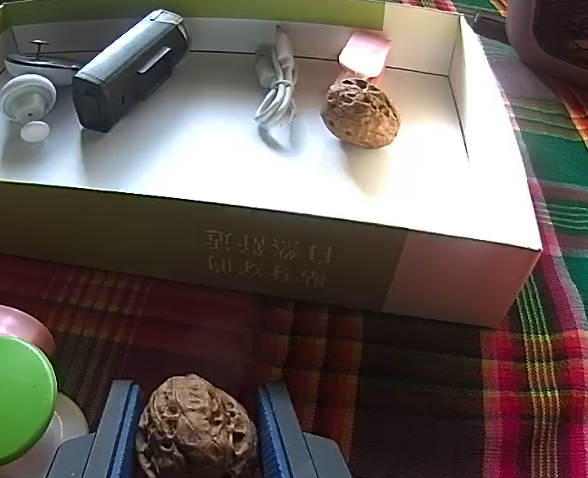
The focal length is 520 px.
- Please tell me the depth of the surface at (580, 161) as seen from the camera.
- 211 millimeters.
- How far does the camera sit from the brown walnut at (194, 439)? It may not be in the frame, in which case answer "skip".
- 99 millimeters.
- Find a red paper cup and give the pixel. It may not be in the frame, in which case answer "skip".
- skip
